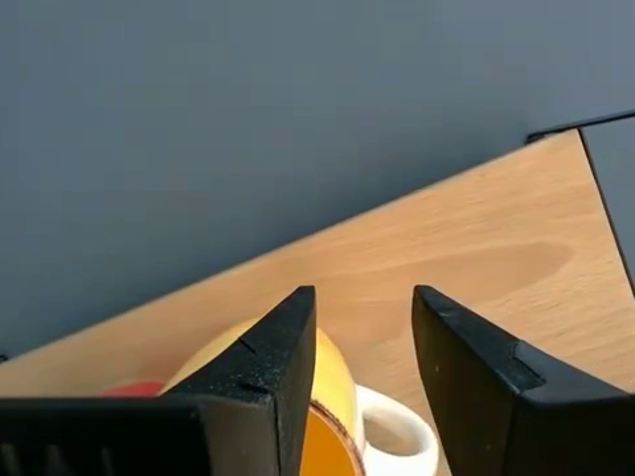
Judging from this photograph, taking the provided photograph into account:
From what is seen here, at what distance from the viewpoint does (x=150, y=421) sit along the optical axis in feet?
0.12

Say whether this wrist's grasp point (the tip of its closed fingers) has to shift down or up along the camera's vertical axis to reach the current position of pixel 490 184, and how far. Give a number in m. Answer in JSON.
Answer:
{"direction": "up", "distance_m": 0.048}

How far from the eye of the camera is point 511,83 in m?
0.27

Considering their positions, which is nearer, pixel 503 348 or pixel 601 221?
pixel 503 348

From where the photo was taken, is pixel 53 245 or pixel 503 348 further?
pixel 53 245

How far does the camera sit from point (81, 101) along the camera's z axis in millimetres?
290

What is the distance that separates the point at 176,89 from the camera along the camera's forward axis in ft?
0.93

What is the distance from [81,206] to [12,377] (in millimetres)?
116

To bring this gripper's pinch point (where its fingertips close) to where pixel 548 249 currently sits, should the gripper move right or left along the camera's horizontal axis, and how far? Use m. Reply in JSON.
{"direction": "right", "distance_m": 0.115}

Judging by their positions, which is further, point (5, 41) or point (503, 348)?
point (5, 41)

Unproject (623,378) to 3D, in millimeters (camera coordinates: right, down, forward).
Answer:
(178, 82, 241)

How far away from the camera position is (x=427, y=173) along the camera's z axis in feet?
0.92

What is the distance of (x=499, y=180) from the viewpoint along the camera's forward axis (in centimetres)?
23.4

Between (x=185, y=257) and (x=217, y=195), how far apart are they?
0.161 ft

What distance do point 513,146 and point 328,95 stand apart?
0.405ft

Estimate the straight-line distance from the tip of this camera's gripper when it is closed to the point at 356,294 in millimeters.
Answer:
142

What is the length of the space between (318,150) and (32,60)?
0.20 metres

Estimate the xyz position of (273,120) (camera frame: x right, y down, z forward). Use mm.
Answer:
(-28, -76, 282)

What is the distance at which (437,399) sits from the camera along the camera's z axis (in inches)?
3.42

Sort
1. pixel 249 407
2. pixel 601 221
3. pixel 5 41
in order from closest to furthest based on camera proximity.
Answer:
pixel 249 407 → pixel 601 221 → pixel 5 41

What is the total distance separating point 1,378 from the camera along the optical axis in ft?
0.92

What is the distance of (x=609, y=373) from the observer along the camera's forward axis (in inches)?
9.53

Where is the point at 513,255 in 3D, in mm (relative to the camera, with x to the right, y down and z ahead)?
(111, 10, 239)

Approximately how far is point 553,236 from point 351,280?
0.382 ft

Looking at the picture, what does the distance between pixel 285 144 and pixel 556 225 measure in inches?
6.72

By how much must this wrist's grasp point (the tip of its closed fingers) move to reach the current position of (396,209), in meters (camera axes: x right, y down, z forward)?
(0.030, -0.035, 0.133)

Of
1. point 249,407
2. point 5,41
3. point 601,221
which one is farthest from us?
point 5,41
